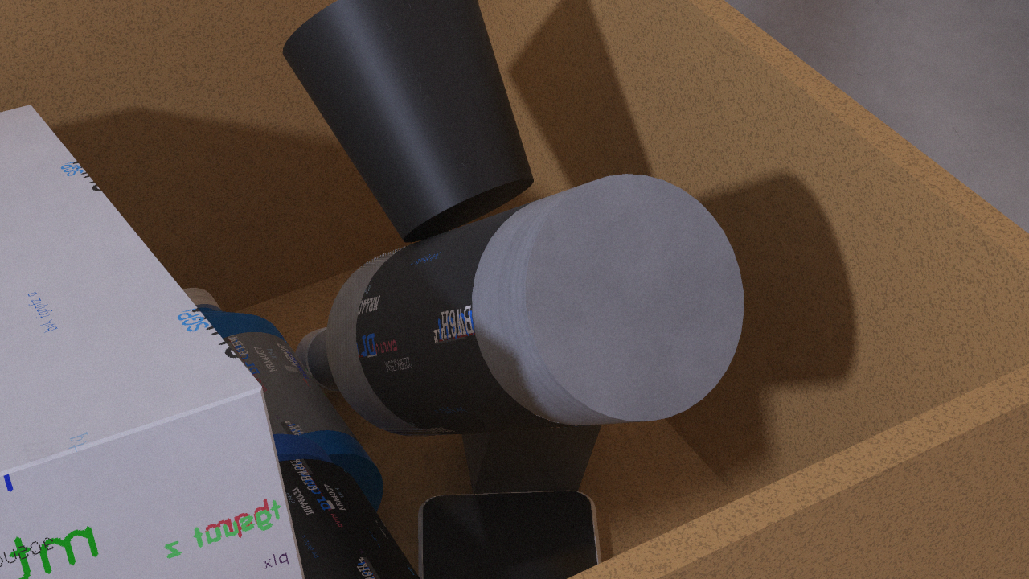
How far from the camera would you say the bottle at pixel [539, 317] is? (Unit: centimetres) Use a full sentence. Answer: The z-distance from the camera to the bottle at pixel [539, 317] is 50.6 cm.
Taking the point at [202, 381] as the closer one, how much farther is the point at [387, 523]? (Unit: centimetres) Use a full sentence. Answer: The range offset of the point at [387, 523] beyond the point at [202, 381] is 30.7 cm.
By how much does the camera's distance to the point at [337, 272] exceed its distance to the point at [930, 290]? (Unit: centimetres) Use a full sentence. Answer: Relative to the camera, the point at [337, 272] is deeper than the point at [930, 290] by 28.6 cm.
which one is more distant the point at [80, 493] or the point at [908, 408]
Use a full sentence. Answer: As for the point at [80, 493] and the point at [908, 408], the farther away is the point at [908, 408].
What's the z-distance of the cup at pixel [415, 107] from the camera? (Unit: centimetres) Use a full sentence. Answer: In this image, the depth of the cup at pixel [415, 107] is roughly 60.2 cm.
Find the distance between the point at [424, 190] and the camera. (Unit: centimetres) Use a full sentence. Answer: The camera sees the point at [424, 190] at a depth of 60.6 cm.
Please determine how far apart the point at [202, 381] and the cup at pixel [415, 107] are. (Unit: centimetres) Use a full sentence. Answer: The distance separating the point at [202, 381] and the cup at pixel [415, 107] is roughly 20.3 cm.
